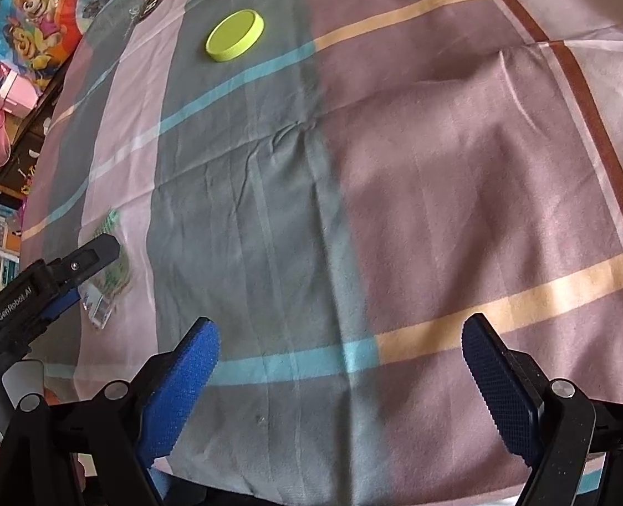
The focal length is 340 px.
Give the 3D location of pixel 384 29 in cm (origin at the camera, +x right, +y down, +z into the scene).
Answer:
(4.7, -14.9, 18.8)

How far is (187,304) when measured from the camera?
0.214m

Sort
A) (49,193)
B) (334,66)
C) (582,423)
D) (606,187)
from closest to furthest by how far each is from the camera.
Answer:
(582,423)
(606,187)
(334,66)
(49,193)

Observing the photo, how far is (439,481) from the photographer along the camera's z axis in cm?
11.8

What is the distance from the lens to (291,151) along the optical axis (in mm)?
197

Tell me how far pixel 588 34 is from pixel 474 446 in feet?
0.750

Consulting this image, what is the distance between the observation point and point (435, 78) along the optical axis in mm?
161

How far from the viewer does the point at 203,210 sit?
22.2cm

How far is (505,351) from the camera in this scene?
83 millimetres

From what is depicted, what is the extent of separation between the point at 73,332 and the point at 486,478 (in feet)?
1.196

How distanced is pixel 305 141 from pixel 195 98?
0.438 ft

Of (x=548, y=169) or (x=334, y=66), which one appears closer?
(x=548, y=169)

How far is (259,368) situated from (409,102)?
166mm

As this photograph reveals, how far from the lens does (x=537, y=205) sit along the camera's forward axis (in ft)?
0.424

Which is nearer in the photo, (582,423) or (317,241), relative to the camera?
(582,423)

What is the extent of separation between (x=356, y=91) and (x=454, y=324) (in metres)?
0.143

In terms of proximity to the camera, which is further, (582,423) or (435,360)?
(435,360)

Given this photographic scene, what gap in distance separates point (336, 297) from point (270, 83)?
159 mm

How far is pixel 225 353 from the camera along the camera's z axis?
0.194 metres

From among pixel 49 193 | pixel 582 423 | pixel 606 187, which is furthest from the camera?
pixel 49 193

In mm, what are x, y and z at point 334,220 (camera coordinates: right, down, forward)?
(12, -17, 178)

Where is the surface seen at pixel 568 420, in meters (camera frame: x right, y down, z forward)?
(0.057, 0.040, 0.054)

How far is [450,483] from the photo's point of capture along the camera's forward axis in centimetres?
11.5
